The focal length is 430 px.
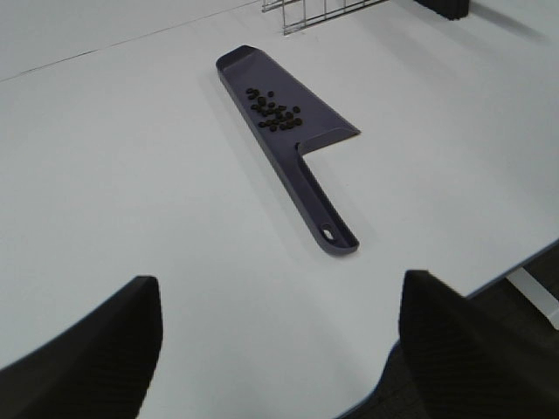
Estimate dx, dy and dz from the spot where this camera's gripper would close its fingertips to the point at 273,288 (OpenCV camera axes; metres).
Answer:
(-0.004, 0.056, 0.266)

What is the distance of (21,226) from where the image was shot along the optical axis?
452mm

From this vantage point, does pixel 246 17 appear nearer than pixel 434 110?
No

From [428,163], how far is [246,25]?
1.224ft

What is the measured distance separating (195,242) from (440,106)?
335 millimetres

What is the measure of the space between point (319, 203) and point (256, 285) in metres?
0.104

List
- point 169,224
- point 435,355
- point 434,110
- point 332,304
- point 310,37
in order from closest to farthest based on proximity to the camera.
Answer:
point 435,355
point 332,304
point 169,224
point 434,110
point 310,37

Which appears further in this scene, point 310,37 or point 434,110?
point 310,37

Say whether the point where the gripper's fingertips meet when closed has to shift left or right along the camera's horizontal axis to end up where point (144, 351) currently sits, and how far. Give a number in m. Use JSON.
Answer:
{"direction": "left", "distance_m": 0.032}

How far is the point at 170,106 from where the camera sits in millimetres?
561

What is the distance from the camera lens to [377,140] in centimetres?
49.9

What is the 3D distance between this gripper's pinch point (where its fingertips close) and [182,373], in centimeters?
26.5

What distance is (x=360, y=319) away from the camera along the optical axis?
0.362m

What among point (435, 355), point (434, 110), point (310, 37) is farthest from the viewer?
point (310, 37)

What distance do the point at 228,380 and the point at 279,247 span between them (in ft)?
0.413

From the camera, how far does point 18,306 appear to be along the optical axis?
1.296 feet

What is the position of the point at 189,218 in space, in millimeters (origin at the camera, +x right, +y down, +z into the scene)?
(-91, 29, 444)

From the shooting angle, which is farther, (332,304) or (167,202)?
(167,202)

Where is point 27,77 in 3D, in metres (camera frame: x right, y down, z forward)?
(-0.355, -0.161, 0.617)

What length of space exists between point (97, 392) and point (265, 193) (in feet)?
1.249

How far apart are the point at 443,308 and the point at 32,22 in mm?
815

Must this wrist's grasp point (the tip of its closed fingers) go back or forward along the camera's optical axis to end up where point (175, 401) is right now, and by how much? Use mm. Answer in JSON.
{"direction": "forward", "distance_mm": 214}

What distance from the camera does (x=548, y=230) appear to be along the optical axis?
410 mm

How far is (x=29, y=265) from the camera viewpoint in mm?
422

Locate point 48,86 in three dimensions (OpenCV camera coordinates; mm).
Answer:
(-316, -143, 600)

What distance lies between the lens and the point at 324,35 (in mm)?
645

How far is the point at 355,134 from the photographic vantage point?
0.507 m
